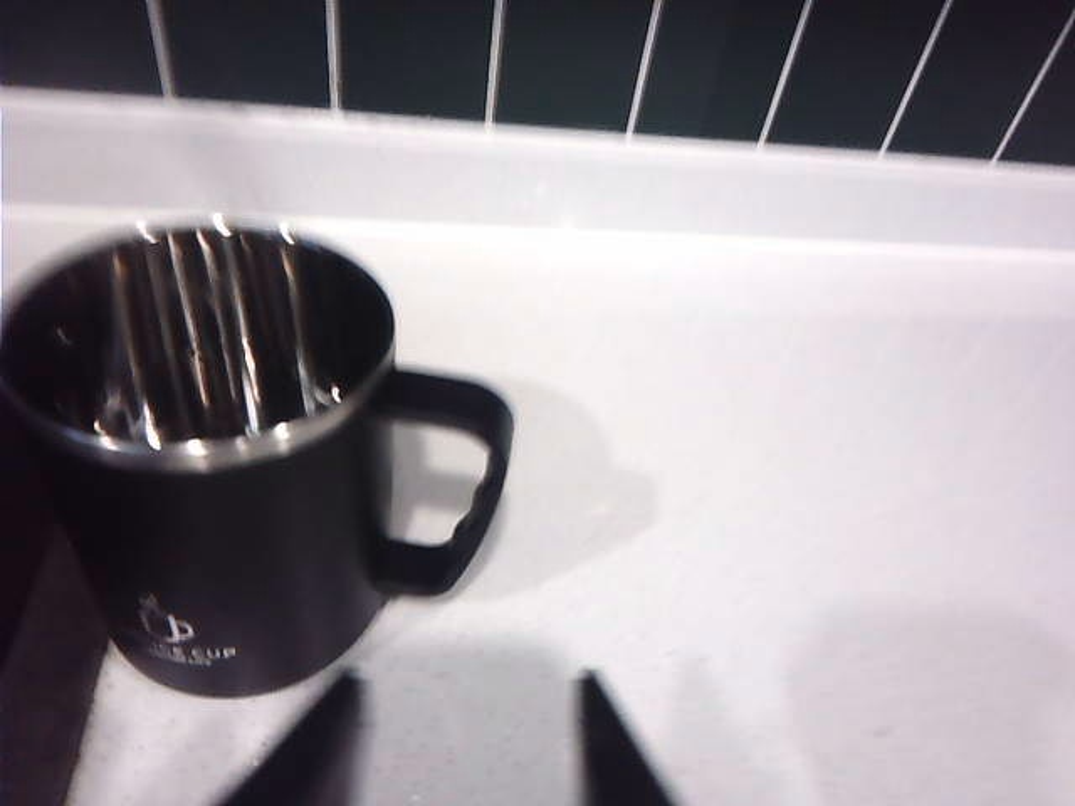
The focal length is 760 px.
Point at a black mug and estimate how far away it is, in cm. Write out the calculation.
Position in the image: (204, 376)
Edge pixels: (179, 228), (359, 634)
Apparent size = √((359 - 179)² + (634 - 228)²) = 444 px
Real size ≈ 12.5 cm
Depth = focal length × real size / apparent size = 760 × 12.5 / 444 = 21.4 cm
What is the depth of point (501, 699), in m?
0.230
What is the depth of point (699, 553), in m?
0.282
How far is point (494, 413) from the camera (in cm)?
18.6
